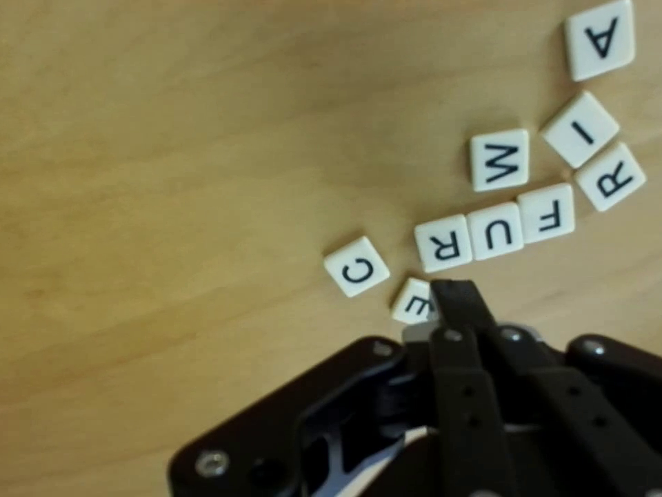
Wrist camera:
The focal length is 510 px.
From where this photo was taken, how far away is the tile at (601, 39)? Give it in mm. Return JSON.
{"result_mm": 145}
What depth does the camera see pixel (339, 36) at? Give it in mm. Return JSON.
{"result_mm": 149}
Looking at this photo, what's the depth of pixel (401, 258)? Give it in mm. Return JSON.
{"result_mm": 187}
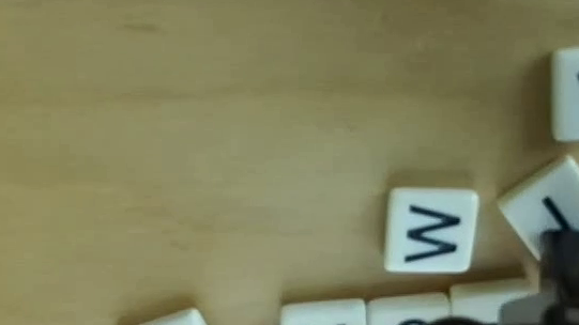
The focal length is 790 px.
From where this photo was taken, how far away is pixel (198, 168)? Give it in mm. Return JSON.
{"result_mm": 160}
What depth does the camera see the rounded letter at (400, 313) at? Give it in mm. Return JSON.
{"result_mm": 170}
Looking at this photo, what's the depth of the slanting stroke at (548, 203)? Give it in mm. Return JSON.
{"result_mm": 158}
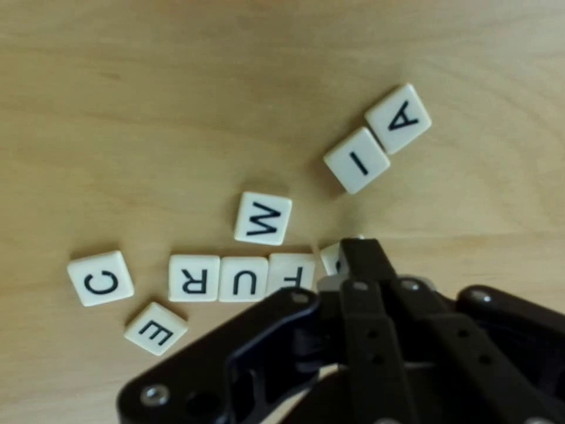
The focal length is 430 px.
From where this photo was taken, how far away is the white letter tile at (329, 258)? Give it in mm. Return JSON.
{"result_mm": 173}
What depth does the camera see pixel (250, 247) at? Give it in mm. Return JSON.
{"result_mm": 166}
Looking at this photo, what's the depth of pixel (449, 108)? Give it in mm. Return JSON.
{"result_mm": 158}
